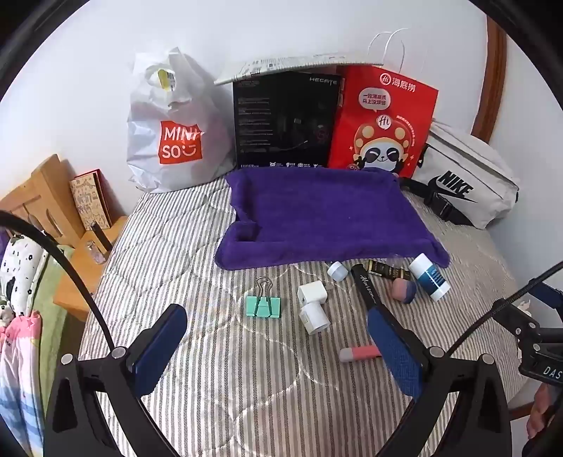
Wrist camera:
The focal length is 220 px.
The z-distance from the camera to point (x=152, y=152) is 34 cm.
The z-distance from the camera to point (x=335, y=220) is 37 cm.
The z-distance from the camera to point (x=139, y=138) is 32 cm.
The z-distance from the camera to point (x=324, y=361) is 22 cm.
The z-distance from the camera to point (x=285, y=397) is 19 cm.
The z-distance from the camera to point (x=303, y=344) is 23 cm.
